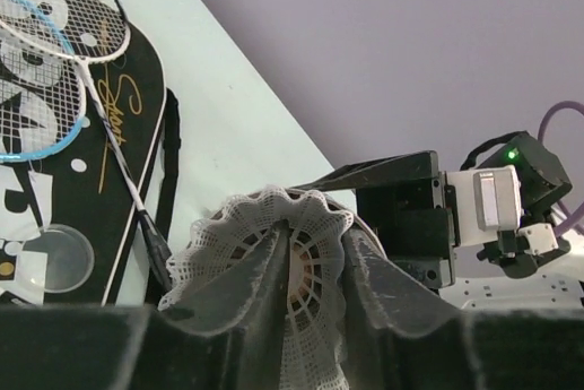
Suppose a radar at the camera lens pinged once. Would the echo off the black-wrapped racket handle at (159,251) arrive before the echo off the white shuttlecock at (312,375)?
no
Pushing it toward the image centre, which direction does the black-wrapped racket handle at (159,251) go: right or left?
right
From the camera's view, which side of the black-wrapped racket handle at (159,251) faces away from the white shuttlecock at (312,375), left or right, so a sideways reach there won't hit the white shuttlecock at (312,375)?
left
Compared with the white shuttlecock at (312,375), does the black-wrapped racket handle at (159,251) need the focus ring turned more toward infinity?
yes
